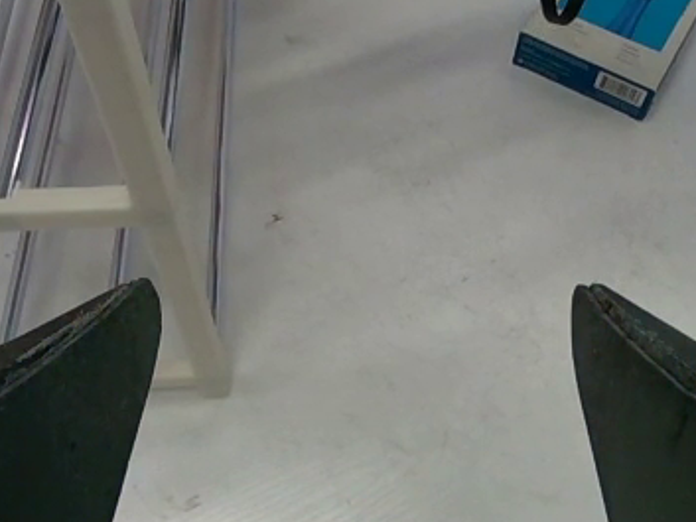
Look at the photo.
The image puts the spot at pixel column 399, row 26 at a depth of 62 cm.
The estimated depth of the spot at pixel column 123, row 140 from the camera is 26 cm.
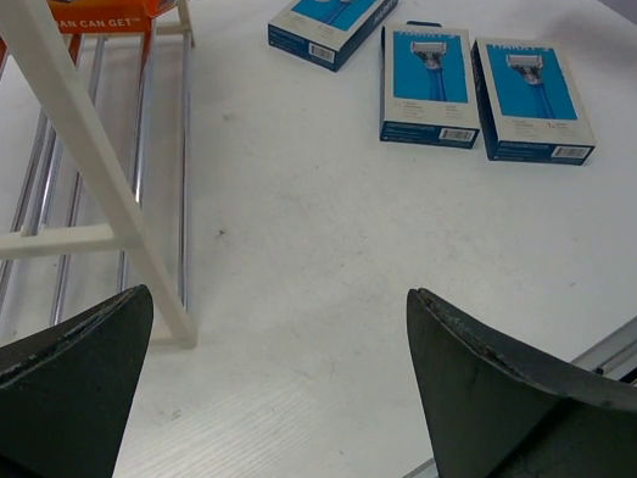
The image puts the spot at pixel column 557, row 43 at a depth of 65 cm.
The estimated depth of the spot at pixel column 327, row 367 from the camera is 44 cm.
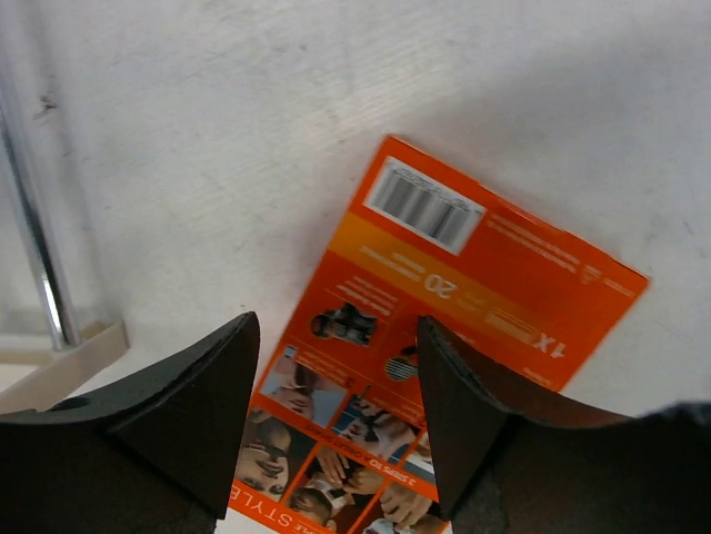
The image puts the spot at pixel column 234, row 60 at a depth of 16 cm.
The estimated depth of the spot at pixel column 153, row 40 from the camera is 16 cm.
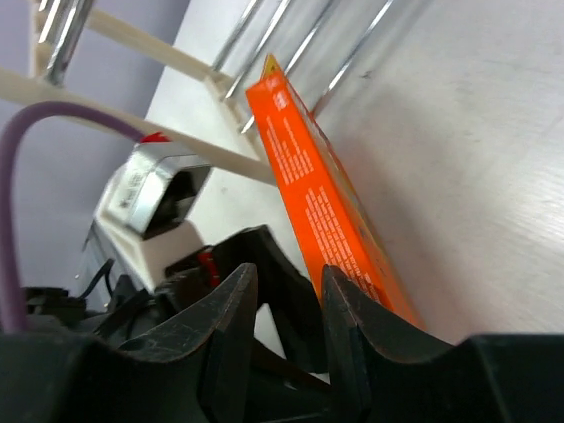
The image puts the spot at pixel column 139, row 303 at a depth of 22 cm.
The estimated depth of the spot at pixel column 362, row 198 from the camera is 28 cm.
